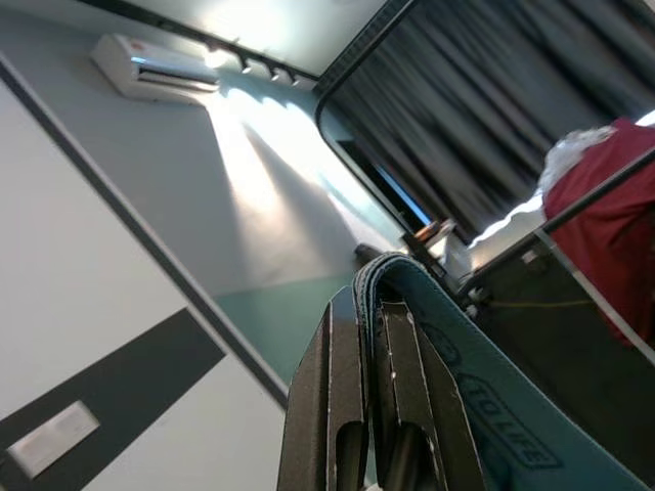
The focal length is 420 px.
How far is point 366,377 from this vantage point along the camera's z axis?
0.075m

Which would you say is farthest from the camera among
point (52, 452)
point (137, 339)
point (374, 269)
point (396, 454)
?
point (137, 339)

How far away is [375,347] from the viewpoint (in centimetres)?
8.1

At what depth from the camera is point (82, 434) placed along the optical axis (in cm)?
87.8

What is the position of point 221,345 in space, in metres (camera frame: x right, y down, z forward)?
(-0.349, 0.327, 1.309)

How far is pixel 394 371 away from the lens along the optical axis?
7.5 cm

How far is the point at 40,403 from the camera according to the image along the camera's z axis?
2.813ft

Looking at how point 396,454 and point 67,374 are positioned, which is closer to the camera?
point 396,454

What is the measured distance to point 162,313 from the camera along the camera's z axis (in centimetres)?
121.4

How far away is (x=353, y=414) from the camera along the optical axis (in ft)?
0.224

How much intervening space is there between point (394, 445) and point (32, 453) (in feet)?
3.338

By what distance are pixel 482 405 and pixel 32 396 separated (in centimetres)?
103.0

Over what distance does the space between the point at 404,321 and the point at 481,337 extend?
1.88 inches

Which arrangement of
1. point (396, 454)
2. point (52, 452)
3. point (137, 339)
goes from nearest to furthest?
point (396, 454)
point (52, 452)
point (137, 339)

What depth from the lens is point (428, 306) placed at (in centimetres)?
11.9

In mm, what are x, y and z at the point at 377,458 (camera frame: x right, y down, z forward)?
(8, 36, 69)

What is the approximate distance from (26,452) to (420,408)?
1.020 m

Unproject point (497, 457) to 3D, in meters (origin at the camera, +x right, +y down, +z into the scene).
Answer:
(0.050, 0.065, 0.123)

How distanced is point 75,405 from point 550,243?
1.035 meters

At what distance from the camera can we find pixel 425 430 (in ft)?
0.219

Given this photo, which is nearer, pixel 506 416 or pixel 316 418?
pixel 316 418
